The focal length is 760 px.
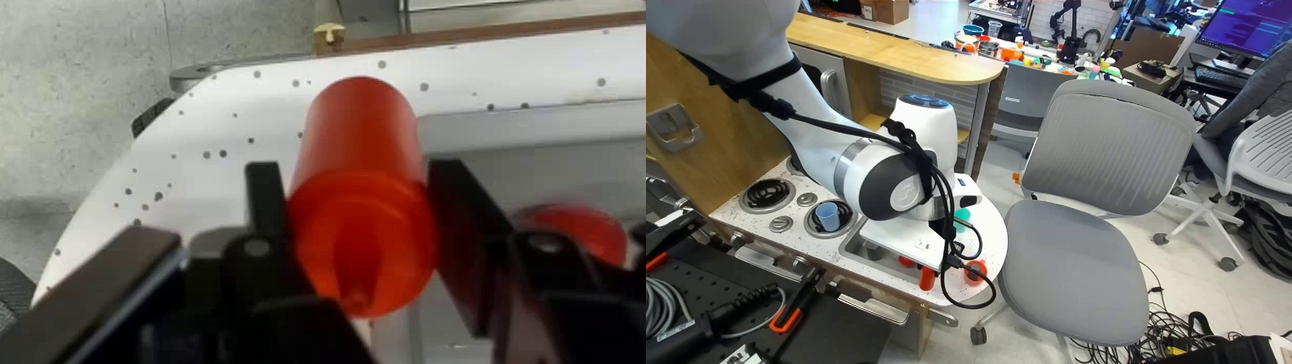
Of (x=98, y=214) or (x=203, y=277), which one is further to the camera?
(x=98, y=214)

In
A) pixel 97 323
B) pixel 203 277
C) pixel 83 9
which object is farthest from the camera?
pixel 83 9

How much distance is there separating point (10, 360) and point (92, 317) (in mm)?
13

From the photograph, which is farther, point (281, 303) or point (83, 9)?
point (83, 9)

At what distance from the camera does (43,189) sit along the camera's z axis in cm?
90.8

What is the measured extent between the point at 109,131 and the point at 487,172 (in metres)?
0.612

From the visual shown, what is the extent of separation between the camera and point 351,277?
6.01 inches

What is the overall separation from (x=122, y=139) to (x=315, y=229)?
30.39 inches

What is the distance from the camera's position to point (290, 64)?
285 mm

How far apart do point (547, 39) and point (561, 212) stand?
0.350 feet

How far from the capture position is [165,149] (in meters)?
0.296

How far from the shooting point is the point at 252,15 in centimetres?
83.7

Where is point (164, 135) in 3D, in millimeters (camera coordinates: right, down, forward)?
(-62, -18, 294)

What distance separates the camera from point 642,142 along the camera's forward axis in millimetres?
366

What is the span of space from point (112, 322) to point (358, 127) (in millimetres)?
88

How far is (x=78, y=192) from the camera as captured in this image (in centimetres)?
90.7

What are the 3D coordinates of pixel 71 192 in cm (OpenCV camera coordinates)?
(-30.9, 1.3, 90.8)

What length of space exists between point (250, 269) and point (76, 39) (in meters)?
0.799

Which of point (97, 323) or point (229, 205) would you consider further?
point (229, 205)

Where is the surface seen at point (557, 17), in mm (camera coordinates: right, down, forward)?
(96, -69, 323)

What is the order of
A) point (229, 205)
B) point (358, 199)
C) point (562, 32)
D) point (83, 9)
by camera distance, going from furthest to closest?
1. point (83, 9)
2. point (229, 205)
3. point (562, 32)
4. point (358, 199)

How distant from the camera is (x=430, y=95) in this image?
28.6 centimetres

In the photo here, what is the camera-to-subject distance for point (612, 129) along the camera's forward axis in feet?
0.943
